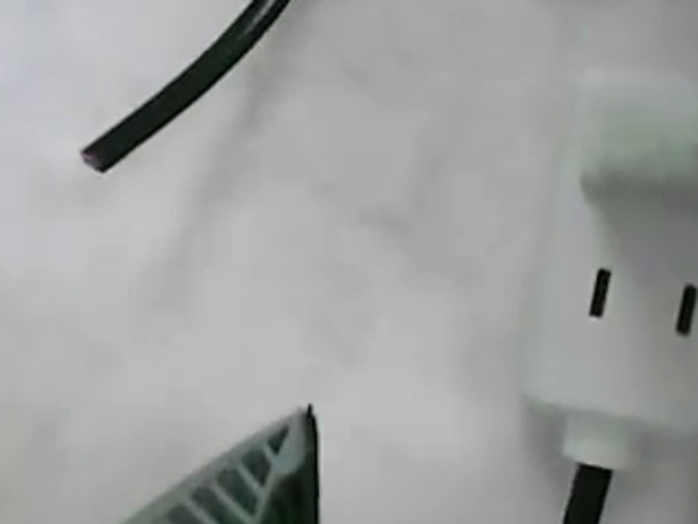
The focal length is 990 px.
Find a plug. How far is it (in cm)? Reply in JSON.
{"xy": [637, 304], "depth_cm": 15.5}
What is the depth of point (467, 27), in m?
0.16
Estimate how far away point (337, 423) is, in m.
0.17
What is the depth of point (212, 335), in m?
0.17
